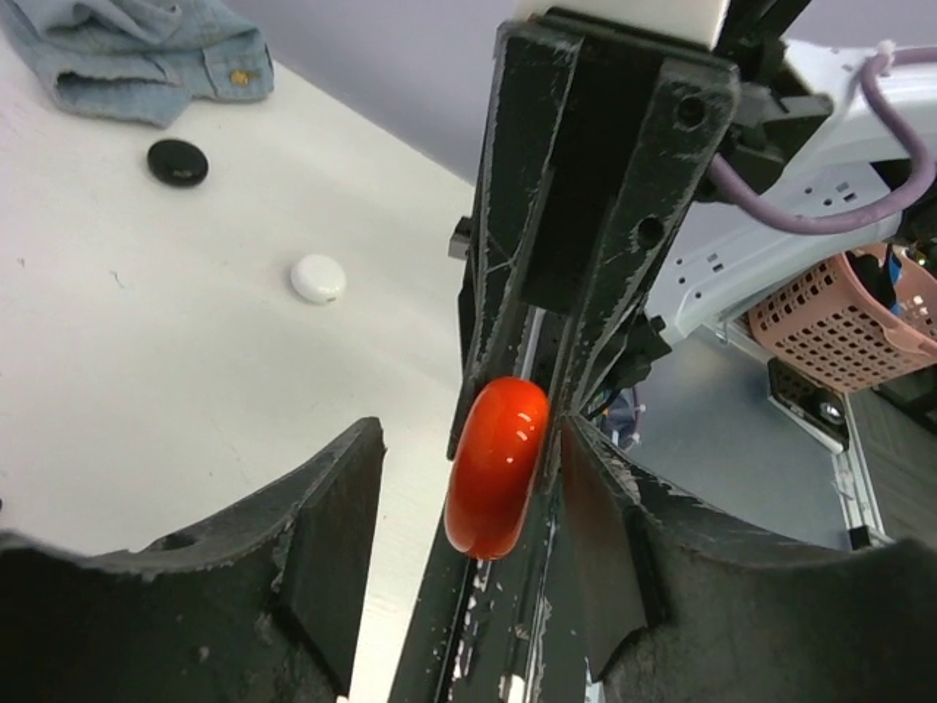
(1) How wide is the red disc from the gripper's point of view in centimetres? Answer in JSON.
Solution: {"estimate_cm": 2}
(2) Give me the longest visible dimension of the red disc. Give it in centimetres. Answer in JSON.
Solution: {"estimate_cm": 5}
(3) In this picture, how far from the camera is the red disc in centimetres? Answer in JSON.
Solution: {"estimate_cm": 14}
